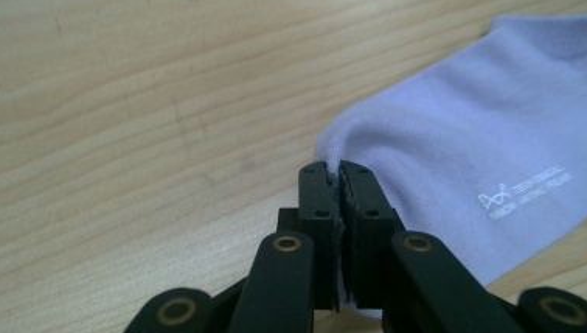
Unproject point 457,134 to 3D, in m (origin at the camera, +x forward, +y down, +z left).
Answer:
(0.121, -0.011, -0.059)

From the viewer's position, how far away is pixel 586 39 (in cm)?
13.9

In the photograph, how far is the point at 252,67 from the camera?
15.1 centimetres

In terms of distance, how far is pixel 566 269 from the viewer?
11.9cm

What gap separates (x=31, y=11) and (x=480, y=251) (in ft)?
0.71

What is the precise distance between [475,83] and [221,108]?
10.4 cm

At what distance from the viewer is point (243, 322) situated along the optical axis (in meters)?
0.05

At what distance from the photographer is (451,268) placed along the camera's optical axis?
62mm

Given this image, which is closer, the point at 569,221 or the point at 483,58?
the point at 569,221

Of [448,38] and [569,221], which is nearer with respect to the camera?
[569,221]

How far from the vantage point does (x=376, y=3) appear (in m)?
0.17

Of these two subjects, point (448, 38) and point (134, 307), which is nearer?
point (134, 307)

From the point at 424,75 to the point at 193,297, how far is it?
0.409 ft

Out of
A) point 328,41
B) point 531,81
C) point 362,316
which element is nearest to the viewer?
point 362,316

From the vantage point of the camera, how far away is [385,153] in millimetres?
118

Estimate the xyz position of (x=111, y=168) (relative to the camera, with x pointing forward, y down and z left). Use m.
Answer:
(0.132, 0.001, 0.071)

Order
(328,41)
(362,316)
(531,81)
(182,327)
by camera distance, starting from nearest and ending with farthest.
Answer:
(182,327) → (362,316) → (531,81) → (328,41)

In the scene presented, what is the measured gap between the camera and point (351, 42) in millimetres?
158

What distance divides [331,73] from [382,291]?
0.334 feet

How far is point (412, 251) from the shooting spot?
0.223 feet

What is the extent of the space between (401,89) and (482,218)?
60mm

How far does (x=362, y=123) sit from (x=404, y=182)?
0.02m

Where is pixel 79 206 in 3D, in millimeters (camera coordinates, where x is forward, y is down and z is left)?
(126, 15, 80)
